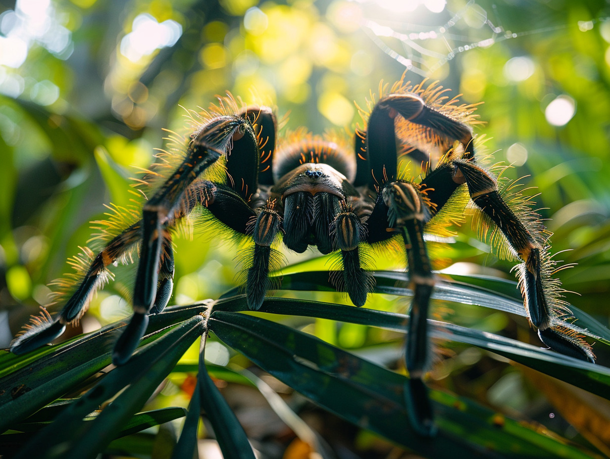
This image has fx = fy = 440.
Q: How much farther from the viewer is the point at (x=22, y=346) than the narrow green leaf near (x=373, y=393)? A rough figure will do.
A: 4 centimetres
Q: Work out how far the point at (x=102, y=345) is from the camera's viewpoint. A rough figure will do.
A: 14 centimetres
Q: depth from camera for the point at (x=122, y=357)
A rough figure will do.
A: 12 centimetres
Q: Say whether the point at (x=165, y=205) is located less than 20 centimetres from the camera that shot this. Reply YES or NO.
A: YES
